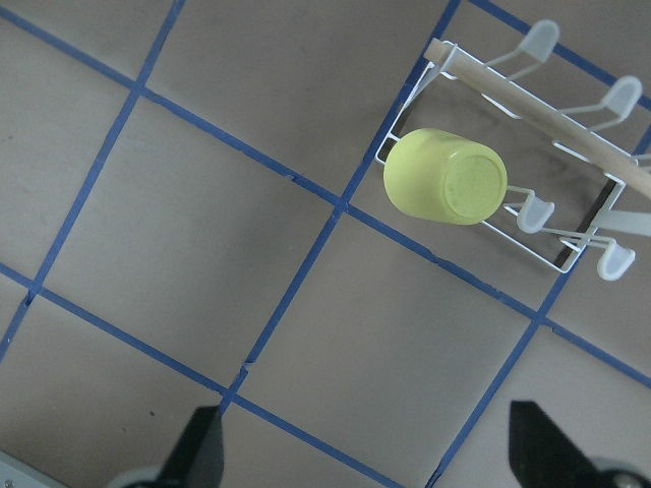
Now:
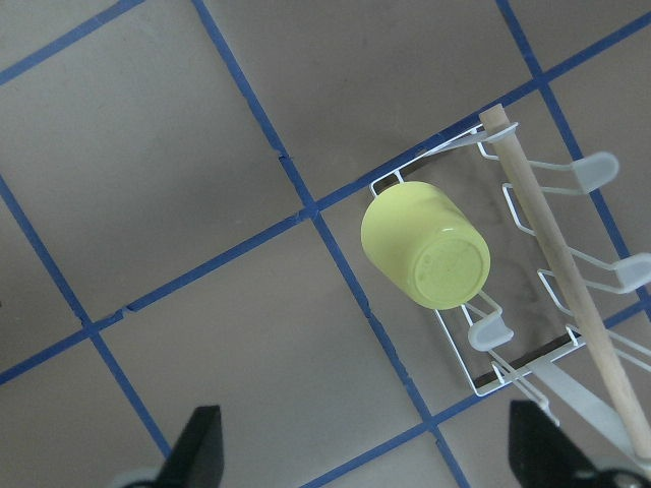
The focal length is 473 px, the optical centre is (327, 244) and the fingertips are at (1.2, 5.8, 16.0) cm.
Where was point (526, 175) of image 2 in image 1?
[487, 77]
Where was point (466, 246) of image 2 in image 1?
[475, 159]
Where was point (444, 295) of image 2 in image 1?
[481, 206]
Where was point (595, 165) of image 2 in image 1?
[538, 35]
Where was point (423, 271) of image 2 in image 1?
[453, 198]
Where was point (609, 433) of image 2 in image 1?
out of view
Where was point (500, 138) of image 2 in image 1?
[451, 62]
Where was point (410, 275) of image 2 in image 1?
[445, 207]
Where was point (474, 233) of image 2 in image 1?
[475, 145]
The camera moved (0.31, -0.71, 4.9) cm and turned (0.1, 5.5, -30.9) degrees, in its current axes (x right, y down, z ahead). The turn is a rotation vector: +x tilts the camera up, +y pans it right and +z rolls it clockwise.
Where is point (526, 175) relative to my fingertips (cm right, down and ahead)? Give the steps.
Same point in image 1: (487, 77)
Lens distortion: small
With the camera's turn undone = (487, 77) rotated by (-0.1, -5.5, 30.9) degrees = (500, 174)
Disparity in x = 500 - 526 = -26 px
Pixels from centre = 500 - 327 = 173 px
Depth = (focal length * move right - pixels from centre * move ahead) / disparity = (473 * 0.31 - 173 * 4.9) / (-26) = (146.63 - 847.7) / (-26) = -701.07 / (-26) = 27.0 cm
Right of the camera = (x - centre x) * depth / focal length = (526 - 327) * 27.0 / 473 = 11.4 cm
Down from the camera = (y - centre y) * depth / focal length = (175 - 244) * 27.0 / 473 = -3.9 cm
Offset = (right, down, depth) - fingertips = (11.4, -3.9, 27.0) - (1.2, 5.8, 16.0) = (10.2, -9.7, 11.0) cm
Would closing now pinch that exact spot? no
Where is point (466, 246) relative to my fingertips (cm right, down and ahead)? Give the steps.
Same point in image 1: (475, 159)
Lens distortion: small
With the camera's turn undone = (475, 159) rotated by (-0.1, -5.5, 30.9) degrees = (450, 236)
Disparity in x = 450 - 466 = -16 px
Pixels from centre = 450 - 327 = 123 px
Depth = (focal length * move right - pixels from centre * move ahead) / disparity = (473 * 0.31 - 123 * 4.9) / (-16) = (146.63 - 602.7) / (-16) = -456.07 / (-16) = 28.5 cm
Right of the camera = (x - centre x) * depth / focal length = (466 - 327) * 28.5 / 473 = 8.4 cm
Down from the camera = (y - centre y) * depth / focal length = (246 - 244) * 28.5 / 473 = 0.1 cm
Offset = (right, down, depth) - fingertips = (8.4, 0.1, 28.5) - (1.2, 5.8, 16.0) = (7.2, -5.7, 12.5) cm
Would closing now pinch that exact spot? no
